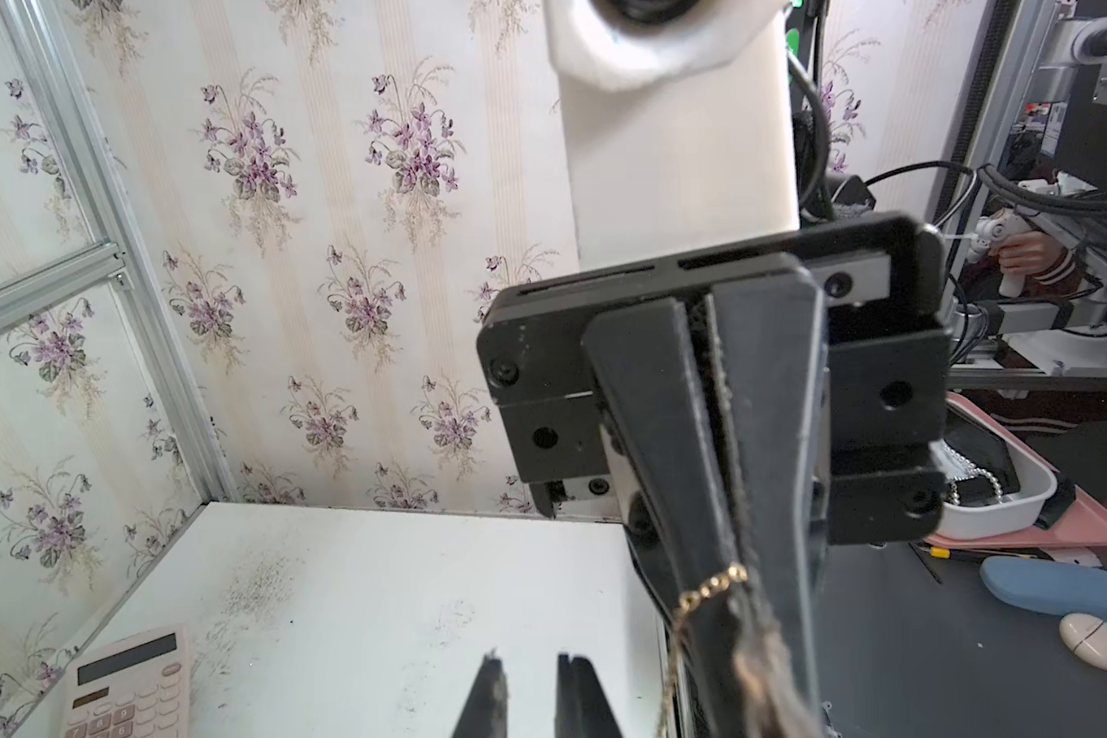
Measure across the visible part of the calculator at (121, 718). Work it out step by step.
Actual span: about 13.0 cm
Edges: (64, 718), (188, 718)
Apparent span = 188 - 64 = 124 px
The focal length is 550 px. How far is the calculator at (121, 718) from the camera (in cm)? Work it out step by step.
Depth = focal length * actual span / apparent span = 550 * 13.0 / 124 = 57.7 cm
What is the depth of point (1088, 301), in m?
0.665
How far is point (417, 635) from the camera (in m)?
0.671
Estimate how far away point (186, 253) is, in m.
0.753
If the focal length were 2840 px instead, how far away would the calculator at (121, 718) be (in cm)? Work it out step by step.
Depth = focal length * actual span / apparent span = 2840 * 13.0 / 124 = 297.7 cm
